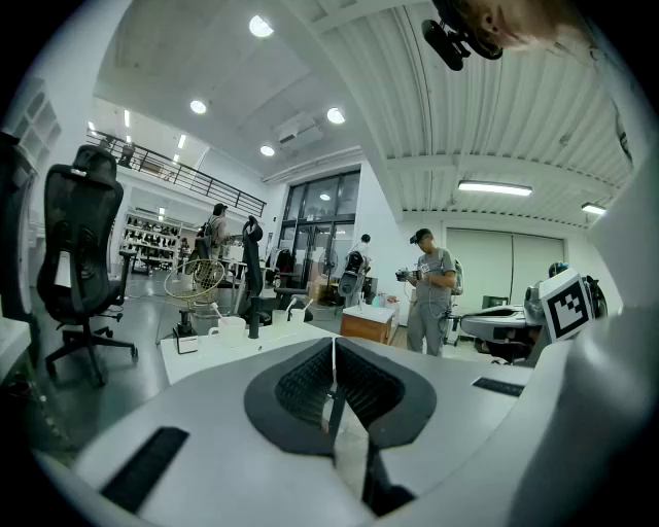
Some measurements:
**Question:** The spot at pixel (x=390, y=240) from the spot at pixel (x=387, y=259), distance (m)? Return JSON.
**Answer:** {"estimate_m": 0.50}

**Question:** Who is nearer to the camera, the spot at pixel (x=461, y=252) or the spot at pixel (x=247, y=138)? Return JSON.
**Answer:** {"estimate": "spot at pixel (x=461, y=252)"}

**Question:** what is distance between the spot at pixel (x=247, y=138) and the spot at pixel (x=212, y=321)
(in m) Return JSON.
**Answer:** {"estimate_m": 6.06}

